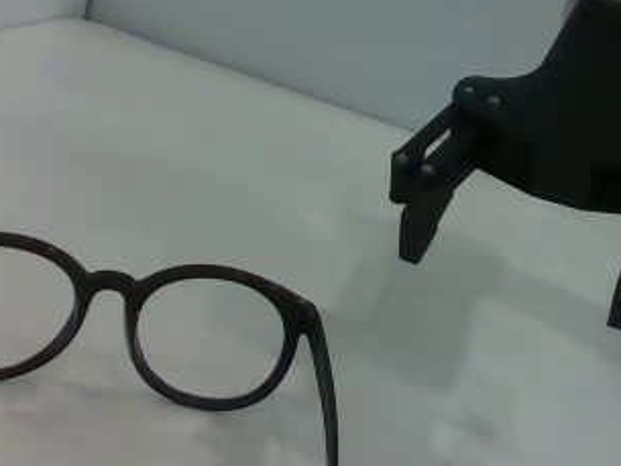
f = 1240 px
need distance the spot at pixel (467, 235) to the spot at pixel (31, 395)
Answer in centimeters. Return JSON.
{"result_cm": 34.6}
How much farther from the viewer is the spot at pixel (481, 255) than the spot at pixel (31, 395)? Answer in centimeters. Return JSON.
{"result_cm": 26.2}
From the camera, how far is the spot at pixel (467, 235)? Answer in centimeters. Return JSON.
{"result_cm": 72.2}
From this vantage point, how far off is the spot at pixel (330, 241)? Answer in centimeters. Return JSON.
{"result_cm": 65.5}
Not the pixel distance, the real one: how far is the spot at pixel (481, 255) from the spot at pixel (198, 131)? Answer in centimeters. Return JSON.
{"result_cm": 19.8}
